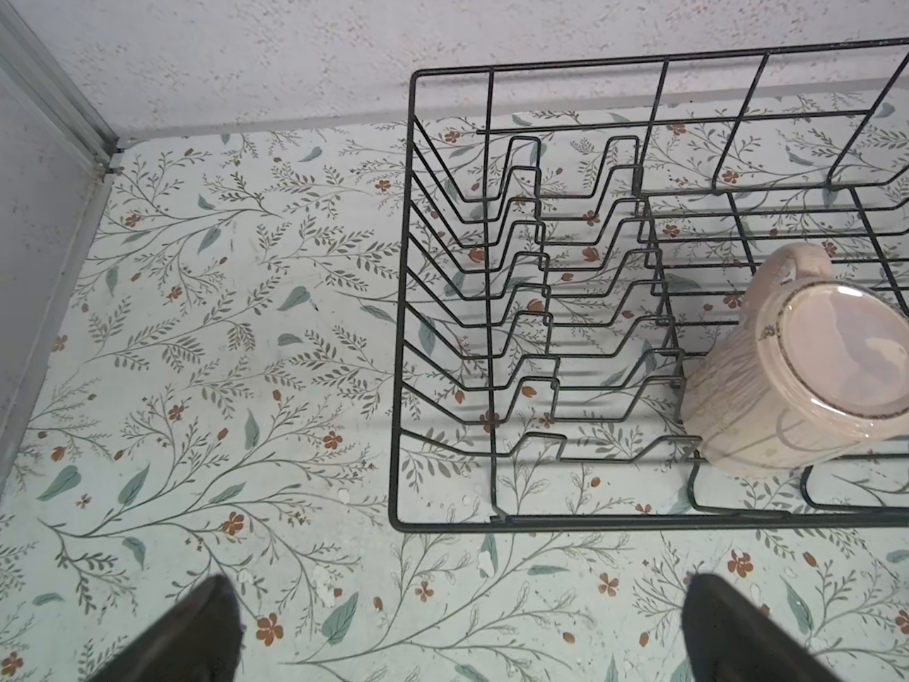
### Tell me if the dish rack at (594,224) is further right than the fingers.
Yes

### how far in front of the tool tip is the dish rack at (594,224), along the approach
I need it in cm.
Around 39.1 centimetres forward.

